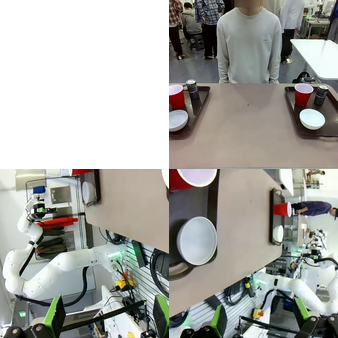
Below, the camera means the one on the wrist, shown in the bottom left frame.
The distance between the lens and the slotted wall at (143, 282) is 0.81 m.
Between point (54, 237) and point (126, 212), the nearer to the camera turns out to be point (126, 212).
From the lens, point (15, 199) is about 3.94 m away.
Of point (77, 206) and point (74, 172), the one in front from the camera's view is point (74, 172).
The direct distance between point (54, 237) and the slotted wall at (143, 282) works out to 3.94 m.
